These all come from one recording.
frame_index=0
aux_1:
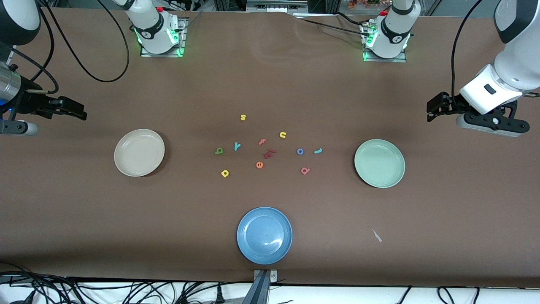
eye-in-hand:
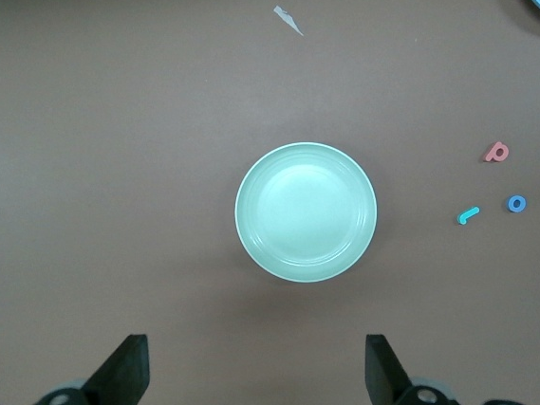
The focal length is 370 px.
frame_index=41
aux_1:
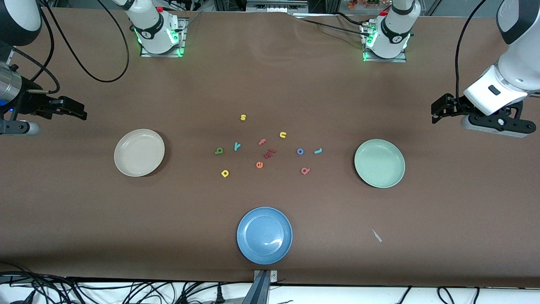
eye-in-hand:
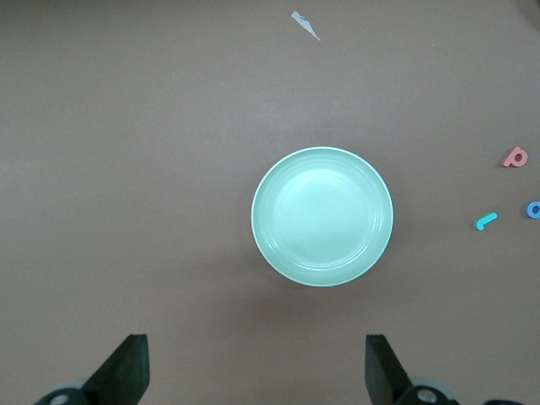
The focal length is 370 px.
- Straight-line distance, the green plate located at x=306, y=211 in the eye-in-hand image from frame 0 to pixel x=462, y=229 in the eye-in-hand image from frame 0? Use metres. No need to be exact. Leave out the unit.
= 0.23
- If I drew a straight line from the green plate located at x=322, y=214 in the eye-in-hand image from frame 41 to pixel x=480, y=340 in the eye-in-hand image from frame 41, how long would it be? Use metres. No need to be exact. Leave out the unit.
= 0.31
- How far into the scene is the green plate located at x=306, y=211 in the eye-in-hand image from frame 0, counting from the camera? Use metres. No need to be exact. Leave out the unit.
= 0.53
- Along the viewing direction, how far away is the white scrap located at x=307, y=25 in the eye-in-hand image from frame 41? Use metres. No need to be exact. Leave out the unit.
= 0.52
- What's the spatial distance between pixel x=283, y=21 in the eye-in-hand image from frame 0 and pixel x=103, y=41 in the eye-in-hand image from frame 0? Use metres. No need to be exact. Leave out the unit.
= 0.26
